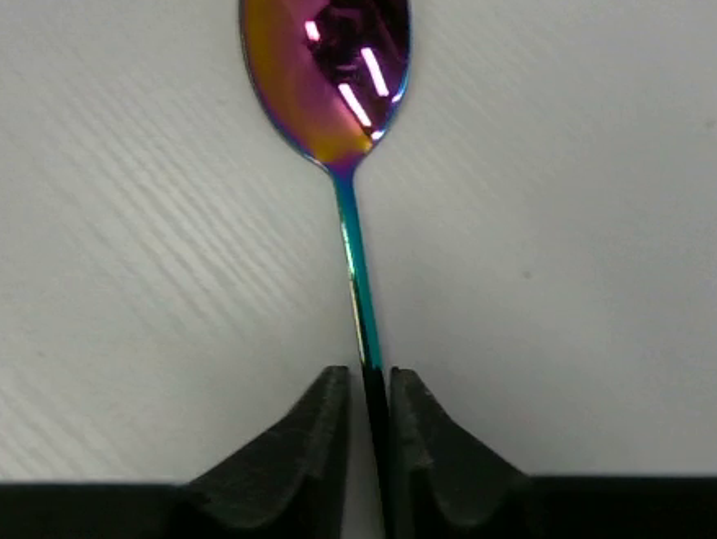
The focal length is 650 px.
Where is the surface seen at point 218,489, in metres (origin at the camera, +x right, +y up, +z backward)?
(-0.017, -0.027, -0.077)

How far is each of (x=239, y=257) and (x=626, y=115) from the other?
0.103m

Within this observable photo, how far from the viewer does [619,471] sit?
15.3 centimetres

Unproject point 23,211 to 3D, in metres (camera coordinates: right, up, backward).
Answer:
(-0.077, 0.013, -0.149)

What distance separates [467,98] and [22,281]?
4.49 inches

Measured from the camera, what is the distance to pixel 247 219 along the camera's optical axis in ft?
0.501

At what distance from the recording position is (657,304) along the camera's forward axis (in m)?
0.158

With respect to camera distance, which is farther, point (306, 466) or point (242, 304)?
point (242, 304)

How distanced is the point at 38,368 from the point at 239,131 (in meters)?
0.071

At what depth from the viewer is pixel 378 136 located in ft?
0.504

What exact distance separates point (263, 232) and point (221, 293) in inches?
0.68

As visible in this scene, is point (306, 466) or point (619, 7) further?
point (619, 7)

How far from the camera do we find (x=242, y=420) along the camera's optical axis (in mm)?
148

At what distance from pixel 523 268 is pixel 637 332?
0.108ft

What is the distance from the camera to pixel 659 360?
6.18 inches

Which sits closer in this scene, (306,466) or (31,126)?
(306,466)

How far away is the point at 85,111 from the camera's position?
15.2 centimetres

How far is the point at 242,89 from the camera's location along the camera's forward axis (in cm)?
15.6

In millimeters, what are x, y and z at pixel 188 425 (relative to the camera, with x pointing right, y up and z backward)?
(-39, -36, -147)

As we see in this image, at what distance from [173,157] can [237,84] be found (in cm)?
2.3

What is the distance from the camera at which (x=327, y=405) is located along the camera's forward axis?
11.4cm
